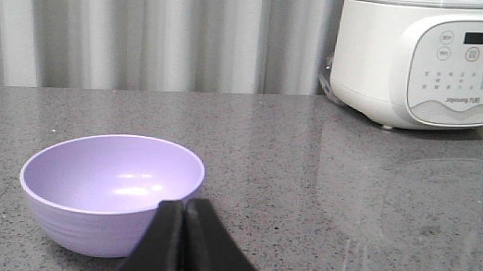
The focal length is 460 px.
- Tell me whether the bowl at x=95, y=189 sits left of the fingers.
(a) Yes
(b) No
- (a) Yes
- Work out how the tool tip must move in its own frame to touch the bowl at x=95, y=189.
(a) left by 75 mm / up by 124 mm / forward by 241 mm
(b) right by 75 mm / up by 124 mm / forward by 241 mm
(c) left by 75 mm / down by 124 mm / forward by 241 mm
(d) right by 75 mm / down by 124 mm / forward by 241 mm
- (c) left by 75 mm / down by 124 mm / forward by 241 mm
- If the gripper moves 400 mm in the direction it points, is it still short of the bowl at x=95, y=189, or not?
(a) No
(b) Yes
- (a) No
